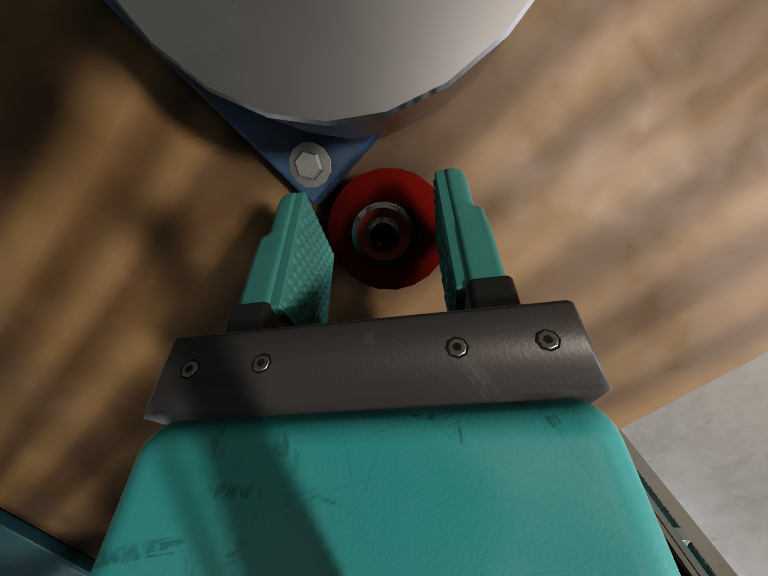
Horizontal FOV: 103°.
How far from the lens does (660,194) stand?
0.150 m

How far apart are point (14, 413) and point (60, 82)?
0.261m

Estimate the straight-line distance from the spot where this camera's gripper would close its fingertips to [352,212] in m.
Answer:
0.024

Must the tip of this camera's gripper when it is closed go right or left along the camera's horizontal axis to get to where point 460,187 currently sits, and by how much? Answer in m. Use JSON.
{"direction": "right", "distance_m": 0.028}

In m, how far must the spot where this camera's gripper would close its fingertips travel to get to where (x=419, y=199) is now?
0.027

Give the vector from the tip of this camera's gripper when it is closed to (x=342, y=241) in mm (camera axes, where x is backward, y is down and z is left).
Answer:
(-25, 6, 18)

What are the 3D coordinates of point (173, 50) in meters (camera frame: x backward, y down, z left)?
(-0.092, -0.072, 0.064)

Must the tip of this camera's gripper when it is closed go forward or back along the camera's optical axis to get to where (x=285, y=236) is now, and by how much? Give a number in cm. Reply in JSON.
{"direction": "back", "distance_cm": 2.6}

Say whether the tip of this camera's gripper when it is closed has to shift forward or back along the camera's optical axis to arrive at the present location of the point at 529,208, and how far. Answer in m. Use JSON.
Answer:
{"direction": "forward", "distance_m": 0.029}

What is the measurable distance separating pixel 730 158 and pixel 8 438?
52.6cm

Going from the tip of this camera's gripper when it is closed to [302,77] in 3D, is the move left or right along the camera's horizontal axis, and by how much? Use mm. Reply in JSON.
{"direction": "left", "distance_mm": 22}

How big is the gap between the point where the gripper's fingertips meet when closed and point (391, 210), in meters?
0.013

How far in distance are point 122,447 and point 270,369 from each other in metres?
0.286

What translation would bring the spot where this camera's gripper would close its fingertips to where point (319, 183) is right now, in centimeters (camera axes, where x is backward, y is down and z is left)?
(-2.0, -2.2, 2.9)

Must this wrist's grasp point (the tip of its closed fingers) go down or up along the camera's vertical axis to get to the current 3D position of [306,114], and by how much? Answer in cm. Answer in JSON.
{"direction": "up", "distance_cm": 2.6}

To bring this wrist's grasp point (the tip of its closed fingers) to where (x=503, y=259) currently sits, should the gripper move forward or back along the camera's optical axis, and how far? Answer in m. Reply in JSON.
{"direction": "forward", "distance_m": 0.040}

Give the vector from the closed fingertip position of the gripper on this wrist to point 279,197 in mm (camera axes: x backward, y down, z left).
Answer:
(-37, -20, 54)

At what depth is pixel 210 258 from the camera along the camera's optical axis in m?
0.182

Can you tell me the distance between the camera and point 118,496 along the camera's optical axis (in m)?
0.274

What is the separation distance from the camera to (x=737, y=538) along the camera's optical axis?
1.448 metres
